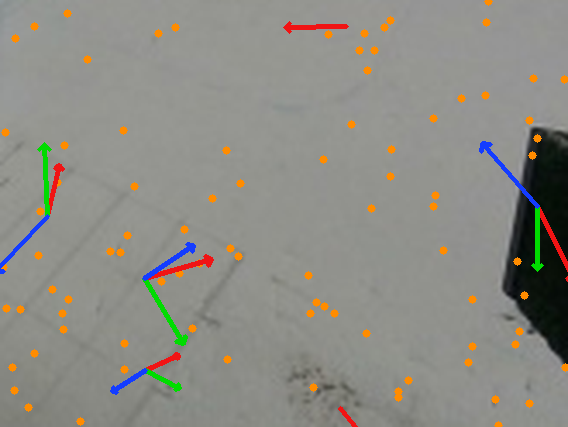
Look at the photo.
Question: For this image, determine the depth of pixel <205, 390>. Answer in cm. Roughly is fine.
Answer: 18

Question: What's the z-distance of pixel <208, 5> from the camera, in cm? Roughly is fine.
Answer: 29

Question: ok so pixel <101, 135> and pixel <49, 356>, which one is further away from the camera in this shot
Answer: pixel <101, 135>

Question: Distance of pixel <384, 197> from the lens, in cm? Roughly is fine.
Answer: 23

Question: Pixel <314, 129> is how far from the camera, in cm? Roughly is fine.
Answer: 25

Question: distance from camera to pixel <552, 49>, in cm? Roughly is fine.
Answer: 30

